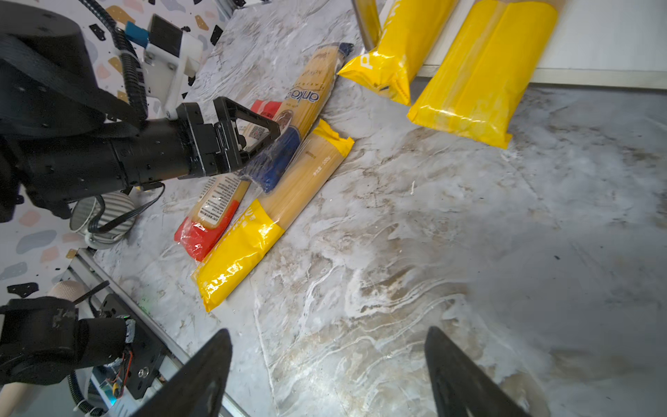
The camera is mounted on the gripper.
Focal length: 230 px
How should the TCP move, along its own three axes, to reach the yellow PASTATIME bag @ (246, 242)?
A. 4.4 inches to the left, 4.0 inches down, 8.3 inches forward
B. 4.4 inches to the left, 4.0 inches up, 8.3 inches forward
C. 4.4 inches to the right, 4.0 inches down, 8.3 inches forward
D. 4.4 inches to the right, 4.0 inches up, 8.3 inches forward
A. 4.4 inches to the left, 4.0 inches down, 8.3 inches forward
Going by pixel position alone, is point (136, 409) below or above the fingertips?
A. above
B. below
B. below
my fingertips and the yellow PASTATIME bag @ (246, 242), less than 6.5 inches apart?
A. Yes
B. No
B. No
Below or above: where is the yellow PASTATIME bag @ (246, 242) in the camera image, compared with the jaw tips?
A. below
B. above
B. above
